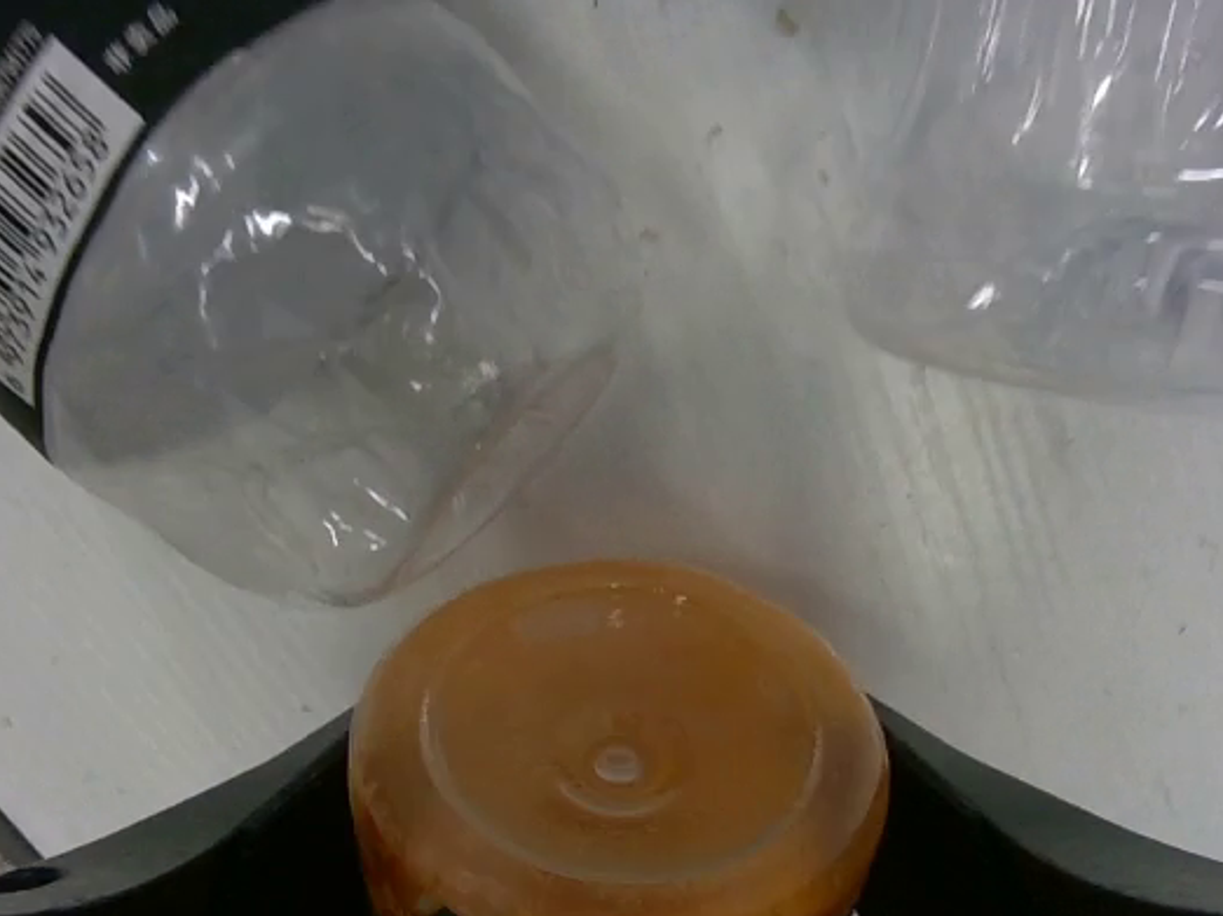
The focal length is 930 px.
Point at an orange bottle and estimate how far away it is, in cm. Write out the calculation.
Pixel: (617, 807)
Endpoints: (359, 843), (877, 843)
Span in the image = 877 − 359 = 518 px
Real span ≈ 5.6 cm
Depth = focal length × real span ÷ span in the image = 930 × 5.6 ÷ 518 = 10.1 cm
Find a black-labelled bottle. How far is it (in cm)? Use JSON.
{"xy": [207, 258], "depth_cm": 7.5}
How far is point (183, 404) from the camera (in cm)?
8.1
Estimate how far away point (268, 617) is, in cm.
15.7
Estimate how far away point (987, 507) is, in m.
0.143
